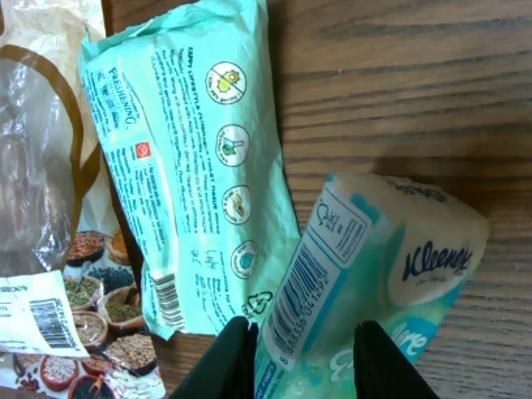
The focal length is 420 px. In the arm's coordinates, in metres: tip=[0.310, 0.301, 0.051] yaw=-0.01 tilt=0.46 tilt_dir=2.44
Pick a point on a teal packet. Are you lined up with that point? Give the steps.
Teal packet: at (386, 260)
Spot straight below the gripper: (316, 340)
Gap right in the image ≈ 0.014 m
Gap up in the image ≈ 0.018 m
Image right, in the arm's axes = (cos(yaw), sin(yaw)) = (cos(-0.01), sin(-0.01)) = (1.000, -0.010)
Image up, in the arm's axes = (-sin(yaw), cos(yaw)) = (0.010, 1.000)
Move = gap right × image right + gap up × image up = 0.014 × (1.000, -0.010) + 0.018 × (0.010, 1.000) = (0.014, 0.018) m
Goal = tip + move = (0.310, 0.301) + (0.014, 0.018) = (0.324, 0.319) m
Length of the move = √(0.014² + 0.018²) = 0.023 m
Lined up (within 0.02 m)? 0.023 ≥ 0.02, so no
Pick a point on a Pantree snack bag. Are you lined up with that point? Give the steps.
Pantree snack bag: at (31, 320)
Spot straight below the gripper: (316, 340)
Gap right in the image ≈ -0.137 m
Gap up in the image ≈ -0.031 m (measured parallel to the ground, though from here the point appears above the landing spot)
Image right, in the arm's axes = (cos(yaw), sin(yaw)) = (cos(-0.01), sin(-0.01)) = (1.000, -0.010)
Image up, in the arm's axes = (-sin(yaw), cos(yaw)) = (0.010, 1.000)
Move = gap right × image right + gap up × image up = -0.137 × (1.000, -0.010) + (-0.031) × (0.010, 1.000) = (-0.137, -0.030) m
Goal = tip + move = (0.310, 0.301) + (-0.137, -0.030) = (0.173, 0.271) m
Length of the move = √((-0.137)² + (-0.030)²) = 0.140 m
Lined up (within 0.02 m)? 0.140 ≥ 0.02, so no
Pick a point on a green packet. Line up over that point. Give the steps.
Green packet: at (174, 76)
Spot straight below the gripper: (316, 340)
Gap right in the image ≈ -0.062 m
Gap up in the image ≈ 0.063 m
Image right, in the arm's axes = (cos(yaw), sin(yaw)) = (cos(-0.01), sin(-0.01)) = (1.000, -0.010)
Image up, in the arm's axes = (-sin(yaw), cos(yaw)) = (0.010, 1.000)
Move = gap right × image right + gap up × image up = -0.062 × (1.000, -0.010) + 0.063 × (0.010, 1.000) = (-0.061, 0.064) m
Goal = tip + move = (0.310, 0.301) + (-0.061, 0.064) = (0.249, 0.365) m
Length of the move = √((-0.061)² + 0.064²) = 0.088 m
Lined up already (within 0.02 m)? 0.088 ≥ 0.02, so no
